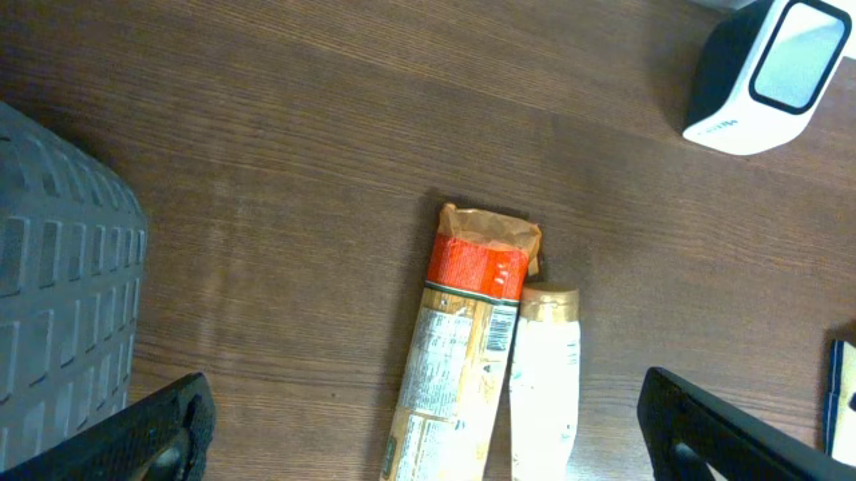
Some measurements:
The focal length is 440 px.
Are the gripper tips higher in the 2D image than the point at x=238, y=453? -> yes
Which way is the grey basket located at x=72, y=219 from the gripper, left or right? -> left
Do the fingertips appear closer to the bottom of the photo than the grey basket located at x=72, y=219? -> yes
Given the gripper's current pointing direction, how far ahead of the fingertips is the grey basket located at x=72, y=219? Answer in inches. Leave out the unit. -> 4
